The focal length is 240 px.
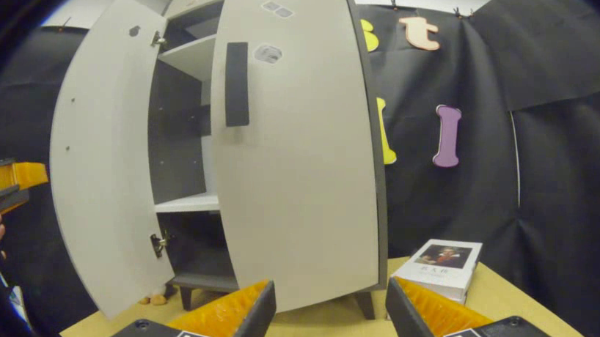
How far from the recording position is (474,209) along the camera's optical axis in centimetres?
77.3

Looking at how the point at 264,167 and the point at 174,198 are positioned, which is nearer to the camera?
the point at 264,167

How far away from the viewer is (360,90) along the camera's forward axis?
37.1 centimetres

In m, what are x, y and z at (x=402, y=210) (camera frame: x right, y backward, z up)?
(0.396, -0.833, -0.181)

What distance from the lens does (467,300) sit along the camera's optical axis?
0.346 meters

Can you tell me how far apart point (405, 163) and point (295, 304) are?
693 mm

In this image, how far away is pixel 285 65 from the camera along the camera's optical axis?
338mm

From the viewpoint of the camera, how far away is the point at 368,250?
0.377 metres

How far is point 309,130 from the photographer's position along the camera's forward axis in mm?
351

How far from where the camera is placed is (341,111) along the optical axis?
1.195 ft

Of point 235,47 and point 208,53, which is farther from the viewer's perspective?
point 208,53

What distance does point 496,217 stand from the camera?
2.390 ft

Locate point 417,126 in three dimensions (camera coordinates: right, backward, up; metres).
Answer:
(0.443, -0.807, 0.194)

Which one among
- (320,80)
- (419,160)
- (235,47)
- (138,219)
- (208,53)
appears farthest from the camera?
(419,160)

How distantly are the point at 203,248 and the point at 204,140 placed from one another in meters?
0.383

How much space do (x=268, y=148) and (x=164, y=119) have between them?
0.387 meters

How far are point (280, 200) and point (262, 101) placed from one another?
16.7 centimetres

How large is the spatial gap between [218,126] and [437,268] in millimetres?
524

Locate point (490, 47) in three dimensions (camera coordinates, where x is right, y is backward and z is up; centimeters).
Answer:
(87.5, -70.6, 71.2)

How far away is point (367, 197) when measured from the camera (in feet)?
1.228

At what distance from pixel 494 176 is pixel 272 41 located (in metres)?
0.972

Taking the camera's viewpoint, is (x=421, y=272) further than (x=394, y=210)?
No

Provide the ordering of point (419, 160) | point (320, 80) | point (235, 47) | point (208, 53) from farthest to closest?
point (419, 160) > point (208, 53) > point (320, 80) > point (235, 47)
